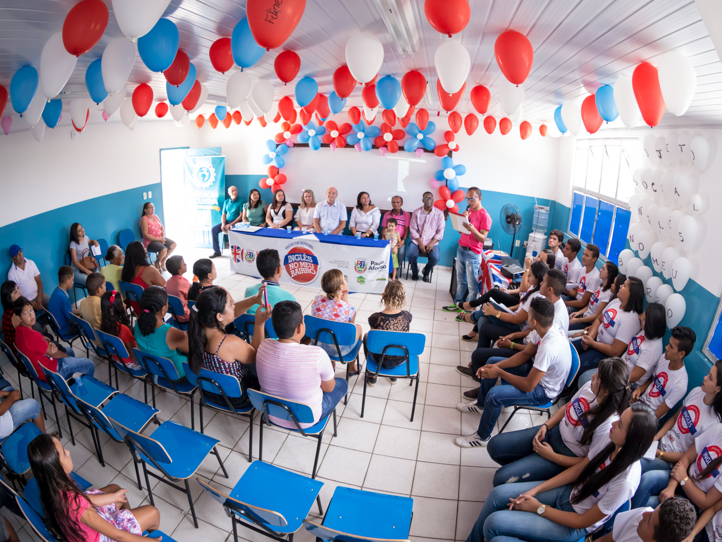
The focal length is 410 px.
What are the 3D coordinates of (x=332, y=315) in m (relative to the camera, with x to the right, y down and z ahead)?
(-0.25, 0.39, 3.65)

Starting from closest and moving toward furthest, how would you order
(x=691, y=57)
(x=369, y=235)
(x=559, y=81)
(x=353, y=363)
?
1. (x=691, y=57)
2. (x=559, y=81)
3. (x=353, y=363)
4. (x=369, y=235)

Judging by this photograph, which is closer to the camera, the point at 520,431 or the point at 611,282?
the point at 520,431

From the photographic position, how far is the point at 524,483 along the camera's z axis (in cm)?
249

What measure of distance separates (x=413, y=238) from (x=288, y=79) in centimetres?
450

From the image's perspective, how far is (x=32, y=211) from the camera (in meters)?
5.44

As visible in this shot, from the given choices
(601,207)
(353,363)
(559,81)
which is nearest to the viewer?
(559,81)

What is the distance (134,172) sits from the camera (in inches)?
294

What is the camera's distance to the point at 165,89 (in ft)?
16.7

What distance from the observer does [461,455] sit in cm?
331

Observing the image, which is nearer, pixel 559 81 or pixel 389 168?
pixel 559 81

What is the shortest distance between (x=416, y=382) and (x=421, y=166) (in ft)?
16.9

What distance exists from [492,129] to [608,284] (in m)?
2.65

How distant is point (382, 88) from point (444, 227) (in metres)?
3.60

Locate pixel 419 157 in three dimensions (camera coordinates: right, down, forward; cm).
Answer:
(109, -213, 774)

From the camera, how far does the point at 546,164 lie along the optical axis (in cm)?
740

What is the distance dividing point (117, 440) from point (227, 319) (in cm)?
108

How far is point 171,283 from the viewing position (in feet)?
14.5

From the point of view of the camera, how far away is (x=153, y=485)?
2.95 m

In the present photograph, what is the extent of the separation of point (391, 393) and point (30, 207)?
5.28 m

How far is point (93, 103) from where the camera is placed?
211 inches

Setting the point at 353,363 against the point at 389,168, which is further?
the point at 389,168

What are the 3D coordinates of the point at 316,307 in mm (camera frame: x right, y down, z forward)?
(-397, 331, 3697)
